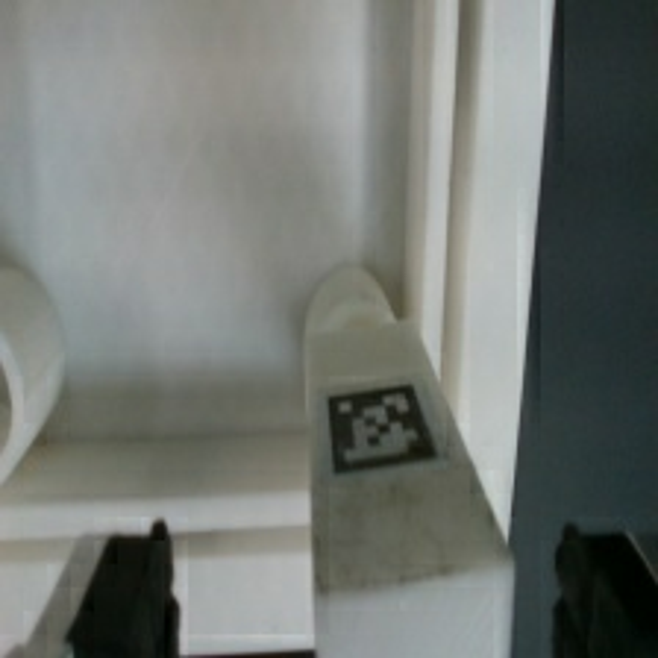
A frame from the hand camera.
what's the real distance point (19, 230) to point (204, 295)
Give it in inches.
2.4 in
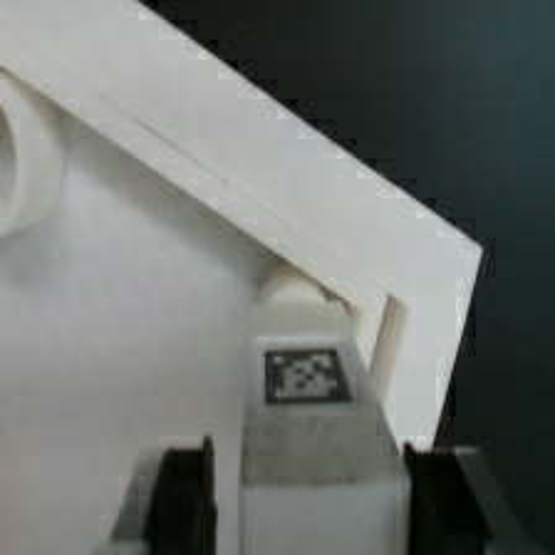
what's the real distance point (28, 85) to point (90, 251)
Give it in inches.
1.6 in
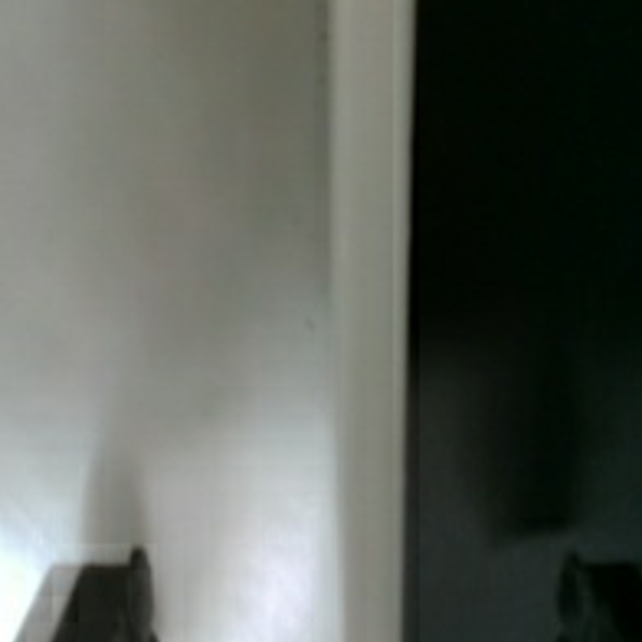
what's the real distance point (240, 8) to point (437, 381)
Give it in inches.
1.6 in
